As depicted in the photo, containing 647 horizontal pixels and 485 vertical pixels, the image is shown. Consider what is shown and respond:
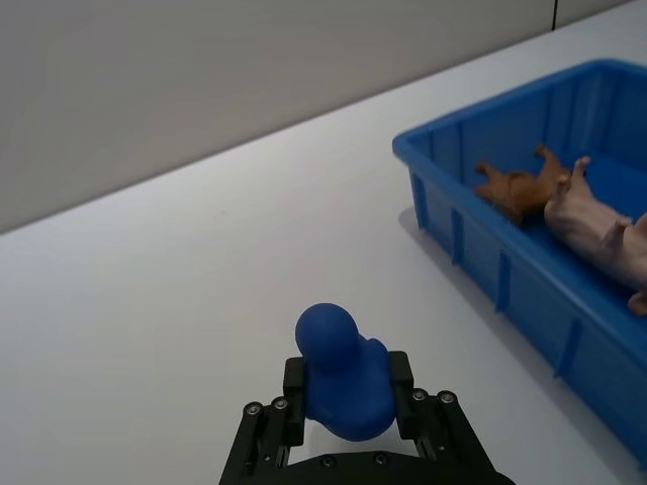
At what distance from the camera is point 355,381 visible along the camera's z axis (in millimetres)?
161

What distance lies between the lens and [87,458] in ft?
0.692

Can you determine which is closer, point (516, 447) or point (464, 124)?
point (516, 447)

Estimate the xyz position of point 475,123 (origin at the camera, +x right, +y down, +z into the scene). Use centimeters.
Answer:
(10.2, -7.6, 26.9)

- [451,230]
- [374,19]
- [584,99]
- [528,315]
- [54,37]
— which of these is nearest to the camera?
[528,315]

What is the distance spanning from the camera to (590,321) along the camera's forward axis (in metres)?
0.135

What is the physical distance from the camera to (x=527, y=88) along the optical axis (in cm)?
27.5

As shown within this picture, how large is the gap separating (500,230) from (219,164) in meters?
0.348

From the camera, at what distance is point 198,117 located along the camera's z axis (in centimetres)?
46.2

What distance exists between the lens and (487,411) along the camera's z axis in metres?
0.186

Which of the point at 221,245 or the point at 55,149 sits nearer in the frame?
the point at 221,245

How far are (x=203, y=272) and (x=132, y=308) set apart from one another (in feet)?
0.190

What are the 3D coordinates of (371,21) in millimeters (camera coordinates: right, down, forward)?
(55, -253, 467)

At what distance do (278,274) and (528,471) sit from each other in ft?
0.616

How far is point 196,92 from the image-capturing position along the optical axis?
44.6 centimetres

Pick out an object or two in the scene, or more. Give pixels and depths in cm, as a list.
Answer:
- blue knob (340, 372): 16.2 cm

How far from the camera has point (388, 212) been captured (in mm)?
319

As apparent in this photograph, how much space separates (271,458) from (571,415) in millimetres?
137
